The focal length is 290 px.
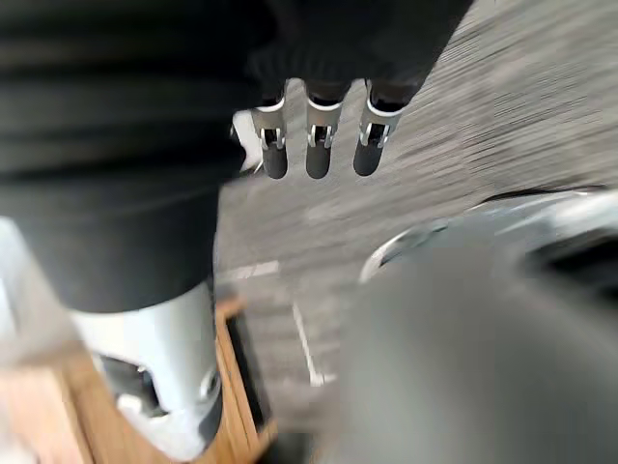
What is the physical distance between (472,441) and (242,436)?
0.91 meters

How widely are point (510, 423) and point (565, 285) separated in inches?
2.72

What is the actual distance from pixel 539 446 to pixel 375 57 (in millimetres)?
107

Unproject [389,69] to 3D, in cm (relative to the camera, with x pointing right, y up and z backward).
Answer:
(2.0, 4.0, -6.6)

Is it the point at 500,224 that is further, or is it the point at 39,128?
the point at 500,224

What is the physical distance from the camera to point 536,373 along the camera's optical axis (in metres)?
0.09

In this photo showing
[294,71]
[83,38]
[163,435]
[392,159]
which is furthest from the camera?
[392,159]

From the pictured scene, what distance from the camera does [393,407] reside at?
4.13 inches

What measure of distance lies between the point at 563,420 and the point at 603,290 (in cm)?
6.3

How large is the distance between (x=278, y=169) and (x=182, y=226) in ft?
0.33

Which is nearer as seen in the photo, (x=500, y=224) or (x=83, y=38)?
(x=83, y=38)

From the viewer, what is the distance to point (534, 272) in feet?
0.43

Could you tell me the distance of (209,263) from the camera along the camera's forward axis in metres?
0.07

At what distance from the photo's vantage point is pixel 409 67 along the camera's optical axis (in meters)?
0.07

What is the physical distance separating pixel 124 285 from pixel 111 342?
1.8cm

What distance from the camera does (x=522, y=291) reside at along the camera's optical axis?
12.2 centimetres

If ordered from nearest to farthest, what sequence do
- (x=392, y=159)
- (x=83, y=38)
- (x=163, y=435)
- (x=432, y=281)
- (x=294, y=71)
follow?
(x=83, y=38) → (x=294, y=71) → (x=163, y=435) → (x=432, y=281) → (x=392, y=159)

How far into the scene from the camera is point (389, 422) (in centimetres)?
10.1

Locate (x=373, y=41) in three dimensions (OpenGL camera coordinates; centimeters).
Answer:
(1.4, 4.0, -5.8)

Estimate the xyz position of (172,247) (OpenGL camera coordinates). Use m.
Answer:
(-0.027, -0.001, -0.062)

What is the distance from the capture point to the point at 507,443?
0.08m

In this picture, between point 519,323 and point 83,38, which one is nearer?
point 83,38

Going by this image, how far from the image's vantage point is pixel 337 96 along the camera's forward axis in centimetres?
12.1
